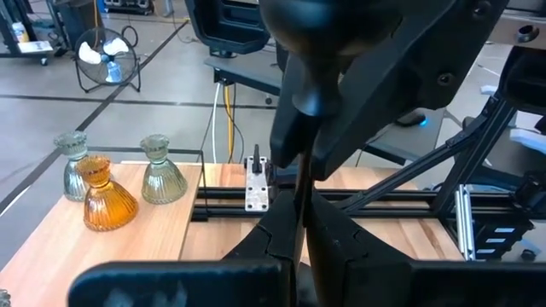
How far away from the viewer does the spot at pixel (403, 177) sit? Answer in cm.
56.2
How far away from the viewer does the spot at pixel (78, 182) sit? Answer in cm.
40.2
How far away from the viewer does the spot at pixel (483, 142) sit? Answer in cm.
49.8
